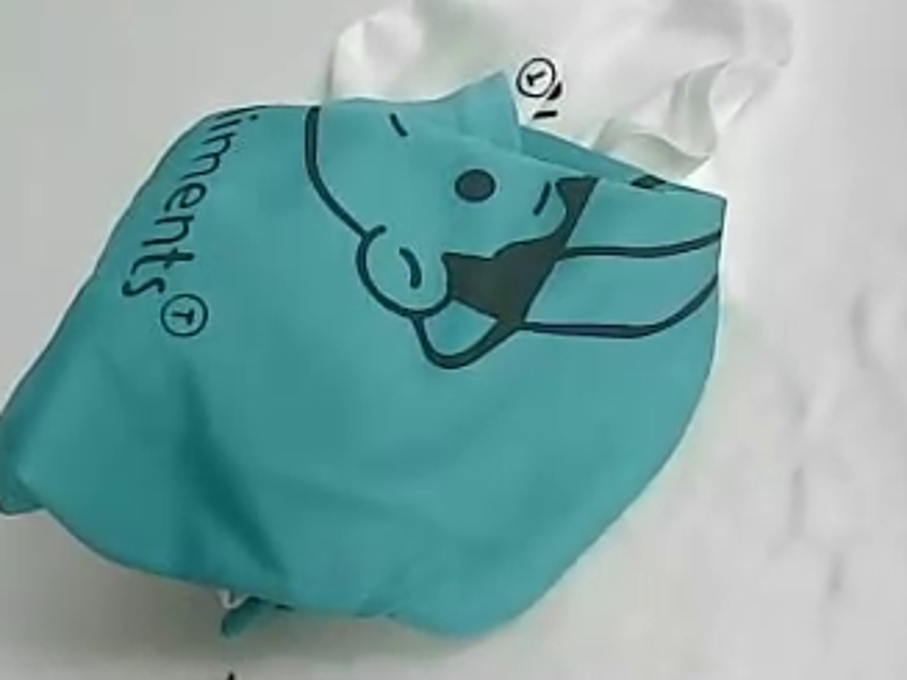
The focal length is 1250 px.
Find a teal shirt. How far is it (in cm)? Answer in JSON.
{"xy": [381, 348], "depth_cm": 31.1}
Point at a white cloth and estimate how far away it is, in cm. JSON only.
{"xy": [639, 29], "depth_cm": 35.9}
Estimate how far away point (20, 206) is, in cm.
46.6
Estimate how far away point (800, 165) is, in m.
0.327
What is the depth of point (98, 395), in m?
0.314
